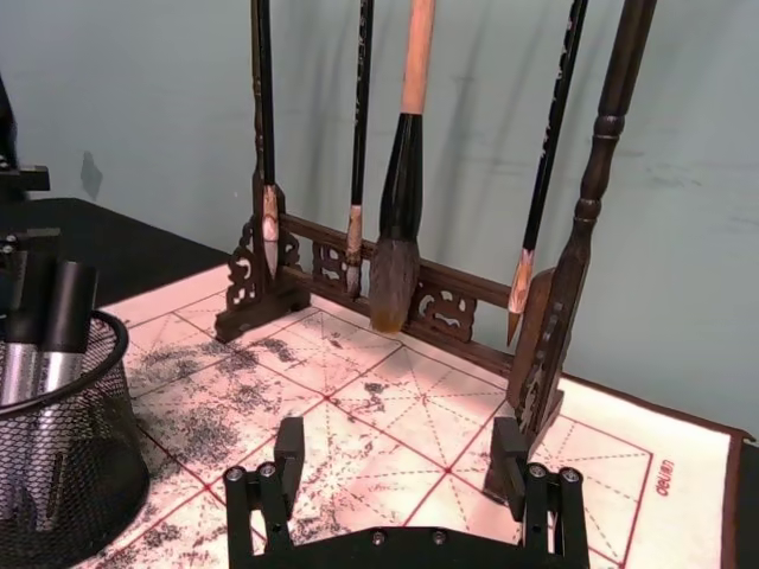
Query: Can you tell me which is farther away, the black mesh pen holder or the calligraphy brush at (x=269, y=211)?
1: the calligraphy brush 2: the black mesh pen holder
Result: 1
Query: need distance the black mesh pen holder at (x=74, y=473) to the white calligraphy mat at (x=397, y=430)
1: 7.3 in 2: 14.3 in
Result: 1
